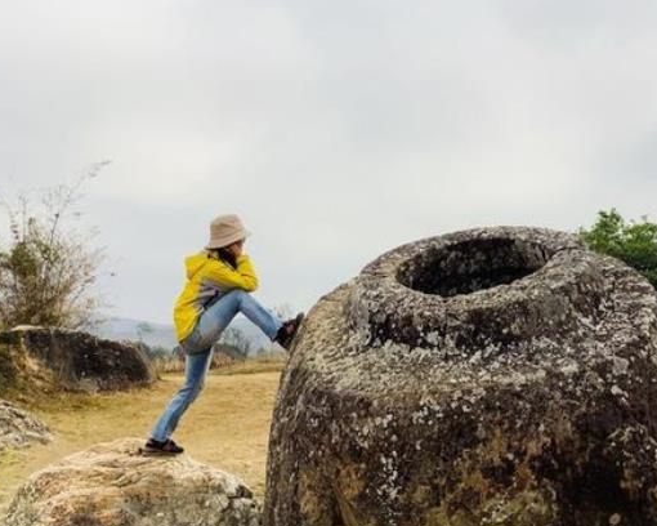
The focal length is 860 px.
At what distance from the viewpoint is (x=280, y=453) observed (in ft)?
16.8

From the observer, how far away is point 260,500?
661 cm

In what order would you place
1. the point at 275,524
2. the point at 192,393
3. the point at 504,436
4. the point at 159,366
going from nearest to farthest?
the point at 504,436
the point at 275,524
the point at 192,393
the point at 159,366

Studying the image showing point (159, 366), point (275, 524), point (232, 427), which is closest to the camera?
point (275, 524)

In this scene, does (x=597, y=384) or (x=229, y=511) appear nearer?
(x=597, y=384)

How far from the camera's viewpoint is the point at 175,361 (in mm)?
25952

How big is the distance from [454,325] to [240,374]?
1768 cm

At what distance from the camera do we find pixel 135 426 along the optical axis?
14.9 m

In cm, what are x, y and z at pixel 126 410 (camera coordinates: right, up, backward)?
(-378, -277, -1630)

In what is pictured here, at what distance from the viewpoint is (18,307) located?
24.1 meters

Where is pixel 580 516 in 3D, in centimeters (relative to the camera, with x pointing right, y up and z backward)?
(127, -128, -425)

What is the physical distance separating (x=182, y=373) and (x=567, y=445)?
1998 cm

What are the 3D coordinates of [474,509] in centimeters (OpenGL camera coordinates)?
(73, -124, -426)

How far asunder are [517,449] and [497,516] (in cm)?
35

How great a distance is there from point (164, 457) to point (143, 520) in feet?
2.58

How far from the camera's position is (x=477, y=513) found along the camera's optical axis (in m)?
4.25

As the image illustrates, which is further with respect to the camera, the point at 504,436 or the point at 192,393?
the point at 192,393

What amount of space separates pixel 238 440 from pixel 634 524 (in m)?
8.97

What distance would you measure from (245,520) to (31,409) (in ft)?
36.1

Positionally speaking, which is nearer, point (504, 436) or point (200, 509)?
point (504, 436)

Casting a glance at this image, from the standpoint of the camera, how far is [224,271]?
5.77 metres

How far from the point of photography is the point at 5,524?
5.92 meters

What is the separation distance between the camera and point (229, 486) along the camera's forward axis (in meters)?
5.90
